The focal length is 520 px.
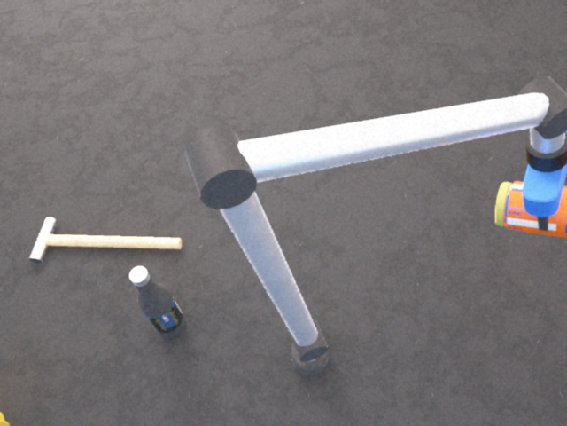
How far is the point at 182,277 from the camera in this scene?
113.7 centimetres

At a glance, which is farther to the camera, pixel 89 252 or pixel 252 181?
pixel 89 252

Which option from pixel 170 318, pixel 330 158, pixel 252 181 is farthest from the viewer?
pixel 170 318

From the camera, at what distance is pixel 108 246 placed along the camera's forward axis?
118.3 cm

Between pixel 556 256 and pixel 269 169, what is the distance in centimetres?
84.9

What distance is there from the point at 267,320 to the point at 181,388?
0.699ft

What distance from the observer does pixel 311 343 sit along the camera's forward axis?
0.899 m

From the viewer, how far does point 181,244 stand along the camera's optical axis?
1180mm

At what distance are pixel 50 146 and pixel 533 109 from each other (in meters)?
1.214

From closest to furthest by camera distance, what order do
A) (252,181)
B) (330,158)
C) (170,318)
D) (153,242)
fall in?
1. (252,181)
2. (330,158)
3. (170,318)
4. (153,242)

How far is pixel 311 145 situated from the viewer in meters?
0.514

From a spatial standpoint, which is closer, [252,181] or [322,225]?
[252,181]

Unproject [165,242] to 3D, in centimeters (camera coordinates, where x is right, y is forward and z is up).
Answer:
(-26.7, 116.4, -6.7)

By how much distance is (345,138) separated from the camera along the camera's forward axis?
20.84 inches

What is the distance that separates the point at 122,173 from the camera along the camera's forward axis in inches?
52.13

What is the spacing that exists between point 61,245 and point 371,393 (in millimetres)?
766

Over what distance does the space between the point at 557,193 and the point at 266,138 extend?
45.2 cm

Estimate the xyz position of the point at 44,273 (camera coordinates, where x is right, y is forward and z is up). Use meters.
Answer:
(-0.542, 1.172, -0.138)

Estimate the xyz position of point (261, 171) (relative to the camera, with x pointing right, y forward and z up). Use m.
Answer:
(-0.021, 0.497, 0.040)

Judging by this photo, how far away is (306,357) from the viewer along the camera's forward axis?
0.916m

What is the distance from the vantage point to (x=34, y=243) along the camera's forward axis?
122.2 centimetres

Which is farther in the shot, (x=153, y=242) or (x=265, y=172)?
(x=153, y=242)

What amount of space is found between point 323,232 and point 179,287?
1.129ft
